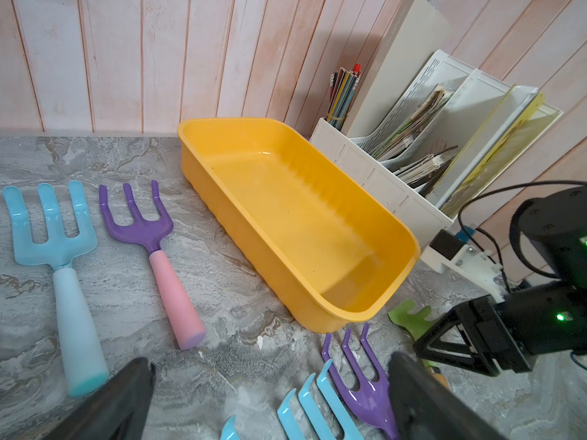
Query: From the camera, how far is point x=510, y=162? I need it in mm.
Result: 513mm
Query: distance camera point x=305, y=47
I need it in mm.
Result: 555mm
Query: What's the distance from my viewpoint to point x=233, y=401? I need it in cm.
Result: 20.9cm
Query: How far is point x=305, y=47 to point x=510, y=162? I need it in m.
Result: 0.460m
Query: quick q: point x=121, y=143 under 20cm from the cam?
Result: No
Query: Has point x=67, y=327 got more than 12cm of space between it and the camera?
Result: Yes
